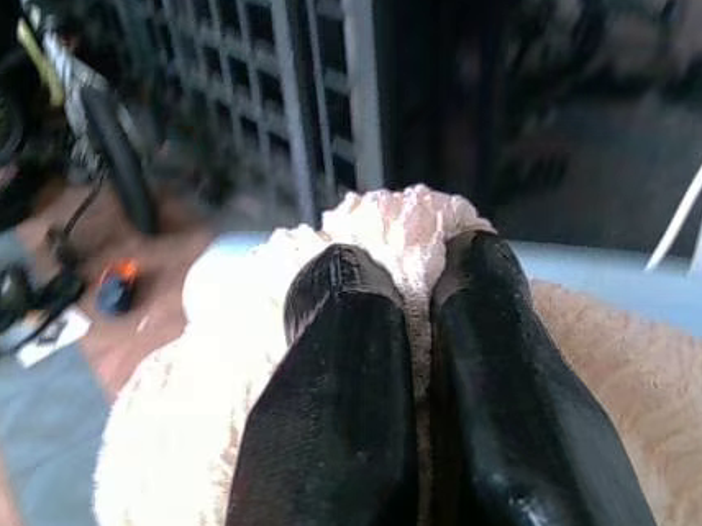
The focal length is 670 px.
point (250, 492) camera distance = 6 cm.
measured distance point (296, 46) to point (286, 253) = 106 cm.
point (296, 46) distance to camera = 110 cm.
estimated depth of point (371, 246) = 10 cm.
depth reading for point (286, 253) = 11 cm.
point (146, 428) depth from viewpoint = 11 cm.
true distance point (250, 492) to point (425, 520) = 2 cm.
depth reading for point (425, 520) = 7 cm.
